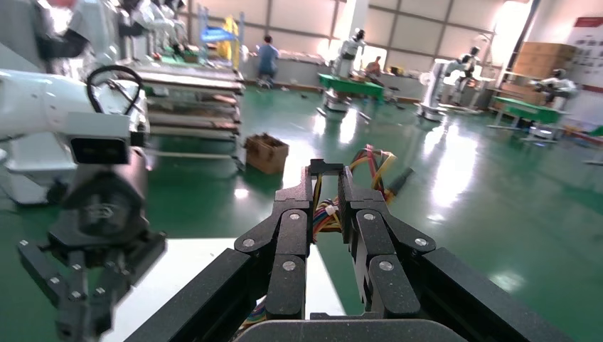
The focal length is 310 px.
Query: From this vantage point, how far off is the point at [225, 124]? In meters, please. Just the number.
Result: 3.38
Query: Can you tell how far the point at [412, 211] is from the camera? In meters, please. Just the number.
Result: 3.03
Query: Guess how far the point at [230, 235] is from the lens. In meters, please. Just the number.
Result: 2.27
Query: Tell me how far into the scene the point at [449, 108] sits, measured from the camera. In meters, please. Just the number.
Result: 7.98
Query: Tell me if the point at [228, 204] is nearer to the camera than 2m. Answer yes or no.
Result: No
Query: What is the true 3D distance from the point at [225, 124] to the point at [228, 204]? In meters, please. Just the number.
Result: 1.13
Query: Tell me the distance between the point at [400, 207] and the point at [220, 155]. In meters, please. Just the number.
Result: 1.91
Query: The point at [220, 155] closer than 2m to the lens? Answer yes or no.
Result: No
